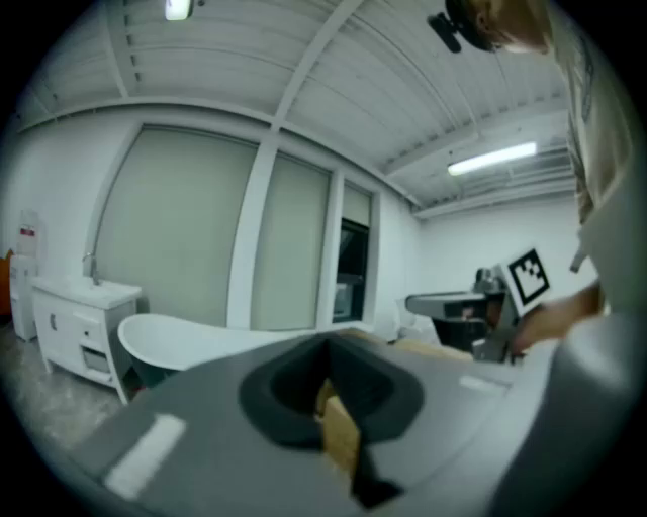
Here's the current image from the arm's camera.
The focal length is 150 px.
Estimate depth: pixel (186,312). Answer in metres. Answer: 1.065 metres.
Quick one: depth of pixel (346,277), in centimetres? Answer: 217.5 centimetres.
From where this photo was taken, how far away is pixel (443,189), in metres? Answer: 2.329 metres.
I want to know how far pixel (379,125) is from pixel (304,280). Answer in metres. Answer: 2.032 metres.
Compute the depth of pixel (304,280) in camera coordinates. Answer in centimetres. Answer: 172.6 centimetres.
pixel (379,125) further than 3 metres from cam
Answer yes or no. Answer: No.
